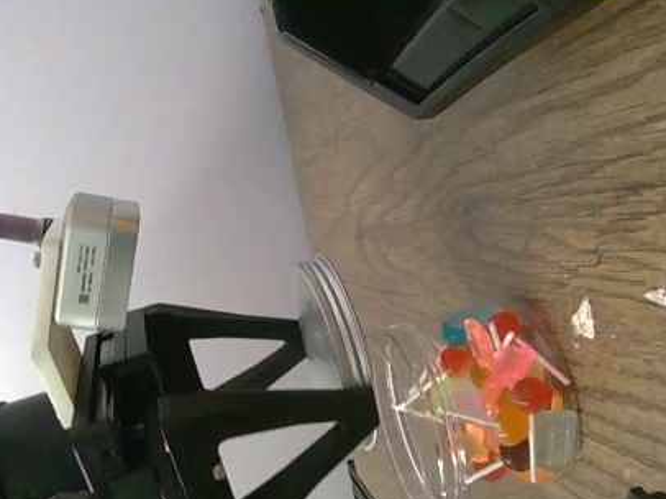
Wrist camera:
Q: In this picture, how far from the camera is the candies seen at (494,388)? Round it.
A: Approx. 25 cm
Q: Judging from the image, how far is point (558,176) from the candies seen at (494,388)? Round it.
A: Approx. 9 cm
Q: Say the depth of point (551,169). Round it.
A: Approx. 23 cm
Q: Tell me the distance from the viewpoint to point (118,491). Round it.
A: Approx. 21 cm
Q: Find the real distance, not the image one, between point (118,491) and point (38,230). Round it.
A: Approx. 10 cm
